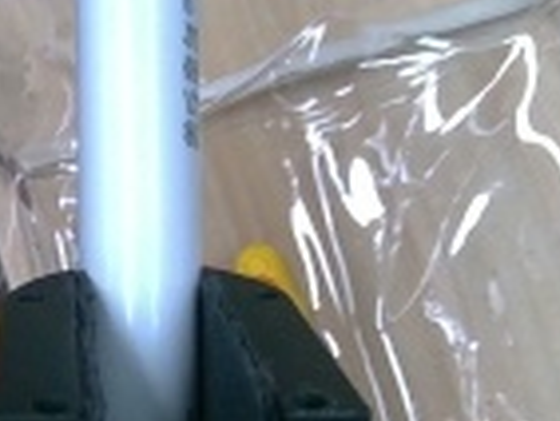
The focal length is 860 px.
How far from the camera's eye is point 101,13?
11.6 centimetres

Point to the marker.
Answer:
(140, 164)

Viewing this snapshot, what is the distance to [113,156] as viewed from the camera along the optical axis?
11.3cm

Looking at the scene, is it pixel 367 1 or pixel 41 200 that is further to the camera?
pixel 367 1

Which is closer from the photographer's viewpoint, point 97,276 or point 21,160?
point 97,276

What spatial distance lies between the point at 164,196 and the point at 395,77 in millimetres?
217

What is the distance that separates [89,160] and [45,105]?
0.20m

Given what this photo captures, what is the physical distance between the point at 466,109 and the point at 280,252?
7.9 cm

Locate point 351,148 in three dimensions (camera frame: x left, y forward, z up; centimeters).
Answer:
(-2.2, 31.1, 2.0)

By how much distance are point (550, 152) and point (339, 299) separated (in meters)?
0.08

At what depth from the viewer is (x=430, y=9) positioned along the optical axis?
32.6 centimetres

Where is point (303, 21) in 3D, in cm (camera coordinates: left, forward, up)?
(-0.6, 32.3, 6.6)

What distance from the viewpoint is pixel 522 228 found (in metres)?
0.31

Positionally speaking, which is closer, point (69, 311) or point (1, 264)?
point (69, 311)

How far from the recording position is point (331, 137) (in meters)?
0.31

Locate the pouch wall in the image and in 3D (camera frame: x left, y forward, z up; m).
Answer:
[498,184], at (-0.069, 0.312, 0.008)

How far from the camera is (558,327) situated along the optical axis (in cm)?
30.2

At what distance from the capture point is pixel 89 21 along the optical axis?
118 millimetres

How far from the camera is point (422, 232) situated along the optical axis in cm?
30.6
